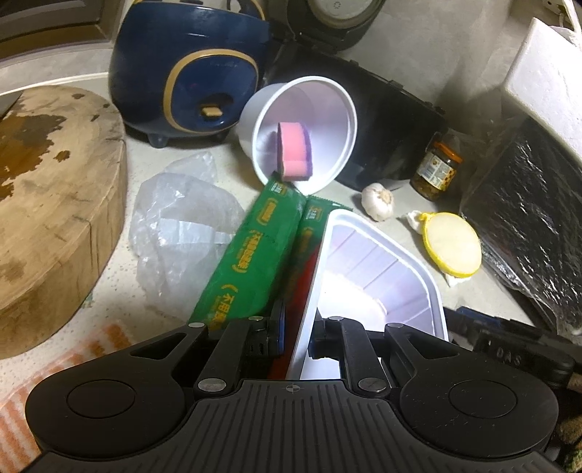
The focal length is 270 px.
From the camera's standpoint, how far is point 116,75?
0.706 feet

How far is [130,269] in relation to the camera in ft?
0.570

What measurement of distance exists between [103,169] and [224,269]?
0.394 feet

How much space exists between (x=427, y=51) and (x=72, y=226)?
0.701 meters

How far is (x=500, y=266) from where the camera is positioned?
38.0 centimetres

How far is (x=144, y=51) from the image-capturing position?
0.642ft

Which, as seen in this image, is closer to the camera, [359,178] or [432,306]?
[432,306]

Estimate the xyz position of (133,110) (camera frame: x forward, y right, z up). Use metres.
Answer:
(0.239, -0.180, 0.141)

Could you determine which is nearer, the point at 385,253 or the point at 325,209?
the point at 385,253

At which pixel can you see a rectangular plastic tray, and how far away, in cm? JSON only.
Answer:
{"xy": [378, 269], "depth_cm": 21.1}

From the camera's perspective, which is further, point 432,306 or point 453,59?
point 453,59

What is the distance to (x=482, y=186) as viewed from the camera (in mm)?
379

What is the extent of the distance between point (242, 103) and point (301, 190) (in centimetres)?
13.4

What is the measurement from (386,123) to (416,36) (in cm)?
39.0

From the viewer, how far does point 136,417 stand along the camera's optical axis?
0.134 ft

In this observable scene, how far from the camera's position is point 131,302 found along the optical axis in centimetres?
15.7

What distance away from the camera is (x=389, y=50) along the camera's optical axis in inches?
20.38

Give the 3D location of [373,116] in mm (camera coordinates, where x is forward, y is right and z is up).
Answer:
(325, 109, 161)
